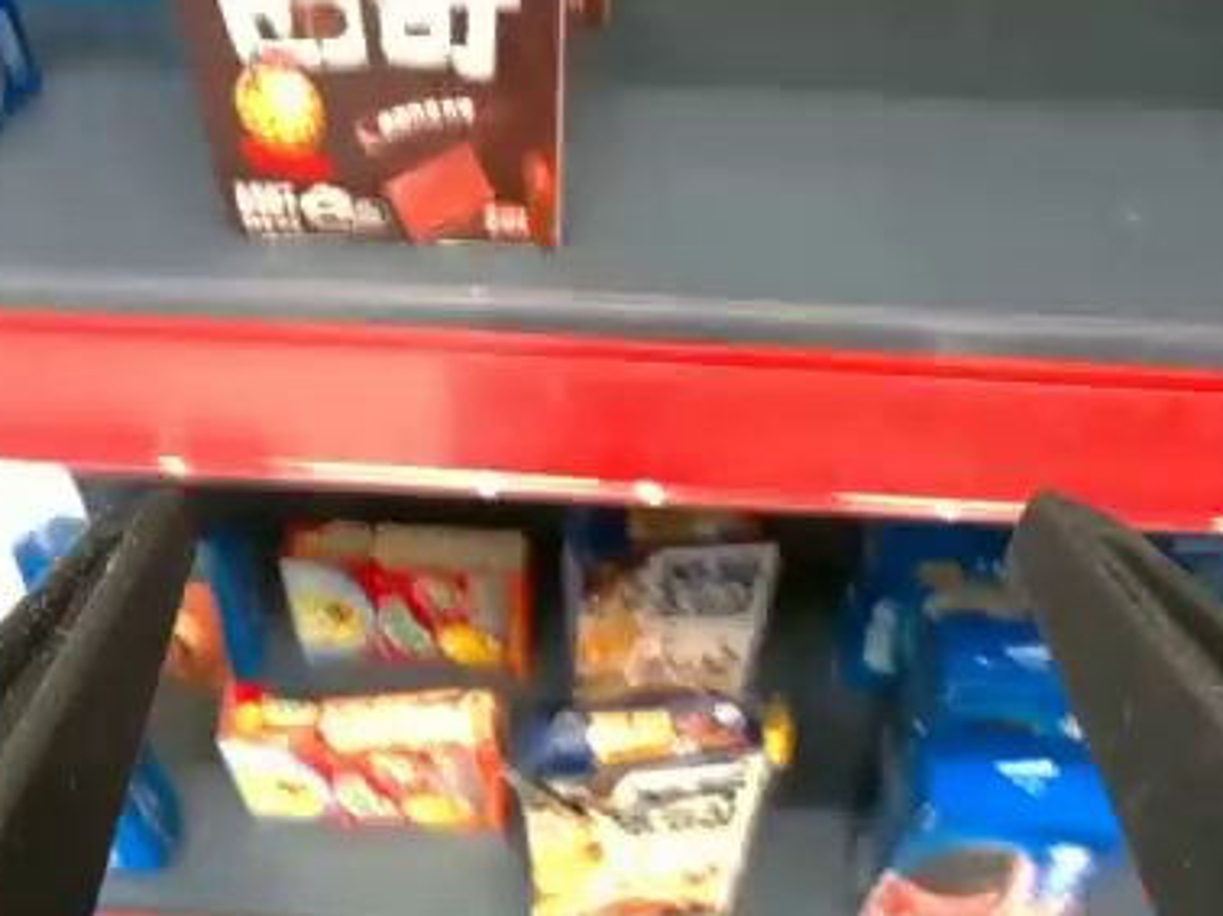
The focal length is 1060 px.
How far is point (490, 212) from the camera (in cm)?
26.2
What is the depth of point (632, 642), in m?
0.58
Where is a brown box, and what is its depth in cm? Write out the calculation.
Location: (380, 89)
Opposite edges: (202, 116), (561, 116)
Span in pixels = 561 − 202 = 359 px
Actual span ≈ 8.6 cm
Distance from the camera = focal length × actual span / span in pixels = 1060 × 8.6 / 359 = 25.4 cm
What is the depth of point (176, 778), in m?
0.60
